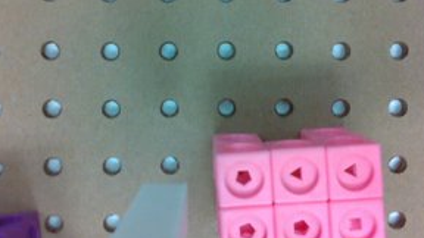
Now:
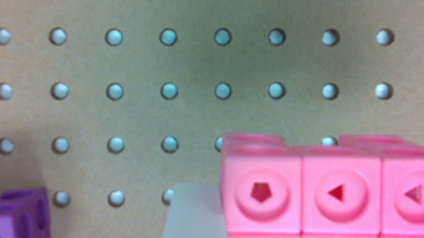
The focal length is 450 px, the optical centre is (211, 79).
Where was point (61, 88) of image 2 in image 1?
[53, 106]
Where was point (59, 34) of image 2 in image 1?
[52, 48]
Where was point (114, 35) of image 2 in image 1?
[110, 49]
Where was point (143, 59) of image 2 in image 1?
[141, 74]
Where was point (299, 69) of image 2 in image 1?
[307, 85]
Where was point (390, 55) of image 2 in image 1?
[404, 69]
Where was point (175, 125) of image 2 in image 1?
[176, 145]
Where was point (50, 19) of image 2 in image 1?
[43, 33]
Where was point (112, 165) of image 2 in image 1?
[108, 187]
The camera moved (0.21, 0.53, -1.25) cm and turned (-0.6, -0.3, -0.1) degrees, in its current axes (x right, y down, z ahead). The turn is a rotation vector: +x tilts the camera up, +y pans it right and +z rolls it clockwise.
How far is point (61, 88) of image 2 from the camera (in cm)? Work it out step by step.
Match in image 1: (53, 106)
Lens distortion: small
Corrected for the turn = (53, 106) rotated by (0.6, 0.3, 0.1) degrees = (56, 101)
Parallax in y = 101 - 88 = 13 px
Pixels from centre = 101 - 79 = 22 px
Depth = (focal length * move down - pixels from centre * move ahead) / parallax = (450 * 0.53 - 22 * (-1.25)) / 13 = (238.5 - (-27.5)) / 13 = 266 / 13 = 20.5 cm
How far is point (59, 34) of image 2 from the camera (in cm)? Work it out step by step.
Match in image 1: (52, 48)
Lens distortion: small
Corrected for the turn = (52, 48) rotated by (0.6, 0.3, 0.1) degrees = (55, 43)
Parallax in y = 43 - 34 = 9 px, too small to triangulate
Depth: about 21.1 cm
